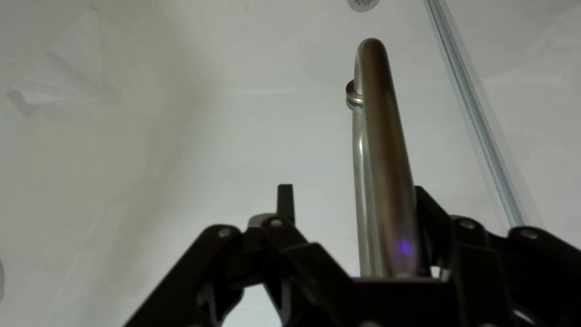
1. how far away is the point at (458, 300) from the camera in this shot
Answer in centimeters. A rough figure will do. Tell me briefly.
Measured from the camera, the point at (458, 300) is 8 cm away.
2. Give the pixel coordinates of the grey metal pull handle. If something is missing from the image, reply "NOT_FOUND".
(390, 159)
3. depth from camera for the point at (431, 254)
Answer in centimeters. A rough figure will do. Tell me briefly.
The depth of the point at (431, 254) is 14 cm.
